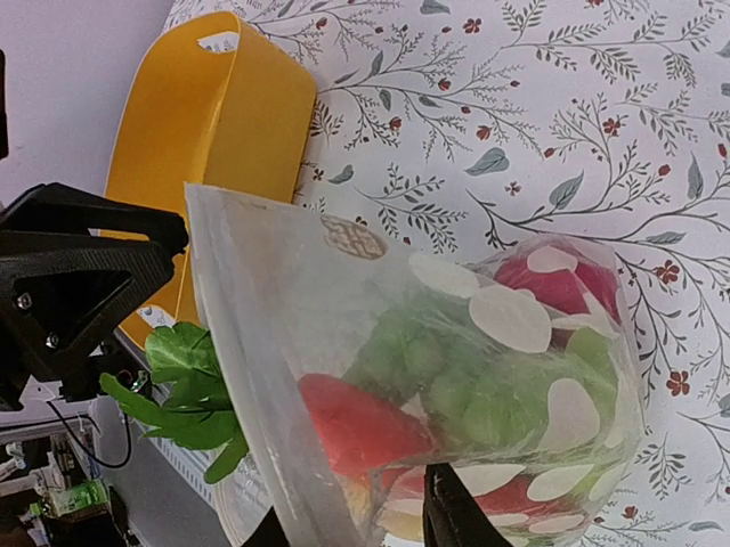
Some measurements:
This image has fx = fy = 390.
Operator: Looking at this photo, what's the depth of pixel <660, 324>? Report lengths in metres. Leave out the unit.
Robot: 0.204
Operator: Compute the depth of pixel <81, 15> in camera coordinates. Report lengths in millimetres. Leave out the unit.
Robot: 468
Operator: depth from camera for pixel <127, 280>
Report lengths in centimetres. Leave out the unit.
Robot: 12.8
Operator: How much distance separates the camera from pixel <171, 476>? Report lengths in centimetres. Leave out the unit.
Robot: 50.8
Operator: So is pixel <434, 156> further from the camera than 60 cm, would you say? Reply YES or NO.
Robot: NO
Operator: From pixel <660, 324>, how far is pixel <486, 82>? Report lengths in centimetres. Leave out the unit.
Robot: 21.7
